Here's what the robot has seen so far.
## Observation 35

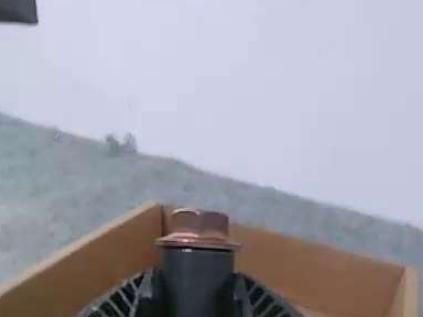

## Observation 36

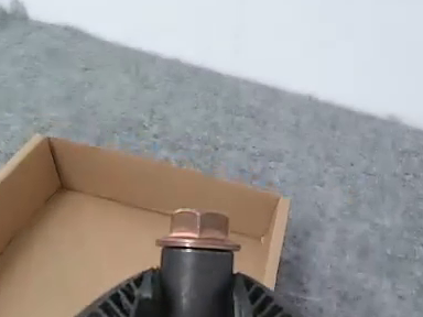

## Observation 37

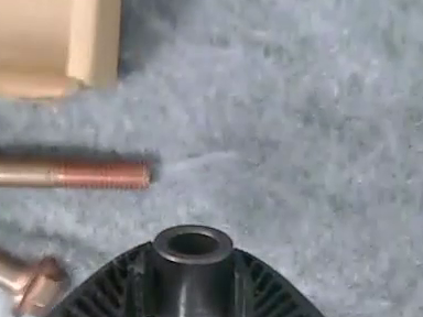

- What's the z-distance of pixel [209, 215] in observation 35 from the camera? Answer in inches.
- Its depth is about 4.7 inches.
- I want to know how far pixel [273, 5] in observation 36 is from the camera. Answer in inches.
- Looks like 15.3 inches.
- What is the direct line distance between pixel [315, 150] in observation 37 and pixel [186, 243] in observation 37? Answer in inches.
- Roughly 2.4 inches.
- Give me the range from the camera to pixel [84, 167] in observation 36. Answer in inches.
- 11.9 inches, roughly.
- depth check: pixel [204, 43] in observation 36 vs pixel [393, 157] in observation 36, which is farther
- Pixel [204, 43] in observation 36, by depth.
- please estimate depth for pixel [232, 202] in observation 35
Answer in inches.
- 16.4 inches, roughly.
